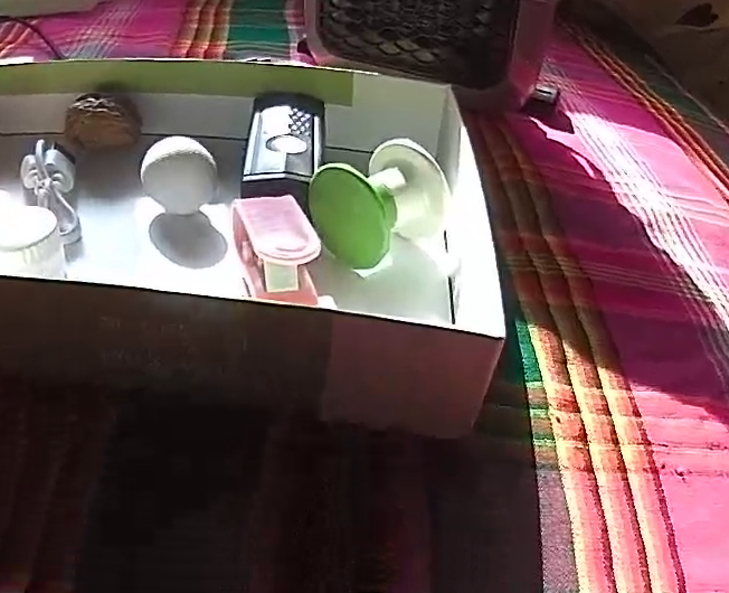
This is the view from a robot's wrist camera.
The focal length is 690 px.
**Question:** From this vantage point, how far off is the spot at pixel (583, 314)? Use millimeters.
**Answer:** 217 mm

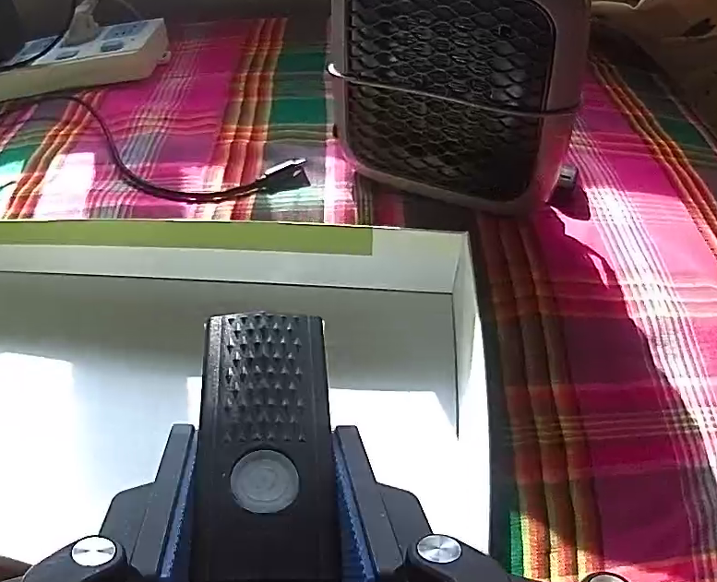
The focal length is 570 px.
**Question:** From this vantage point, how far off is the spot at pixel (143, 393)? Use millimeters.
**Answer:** 206 mm

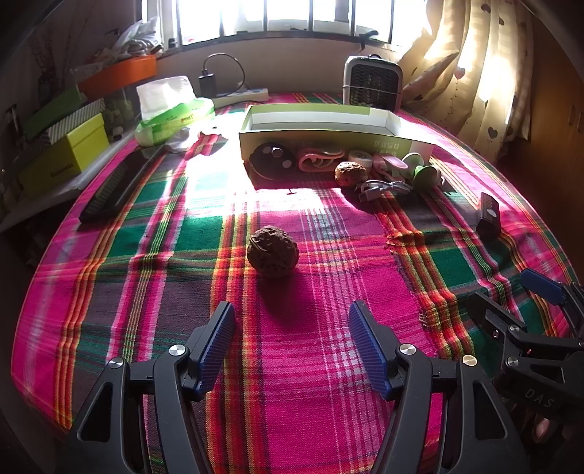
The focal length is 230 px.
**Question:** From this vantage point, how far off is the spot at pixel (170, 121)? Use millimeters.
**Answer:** 284 mm

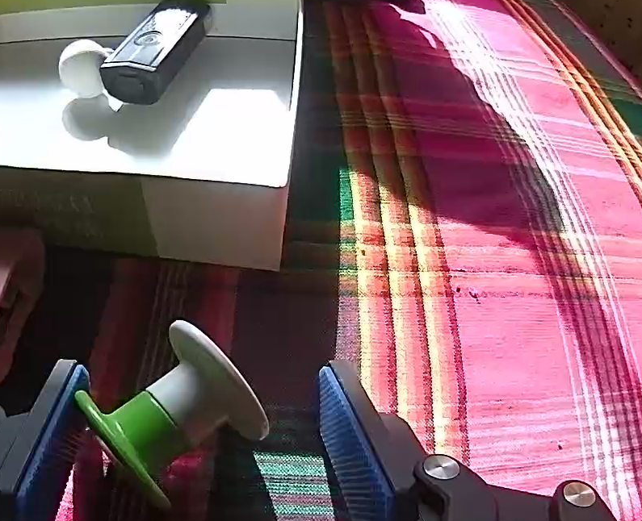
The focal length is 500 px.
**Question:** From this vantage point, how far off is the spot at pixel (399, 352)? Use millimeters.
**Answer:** 139 mm

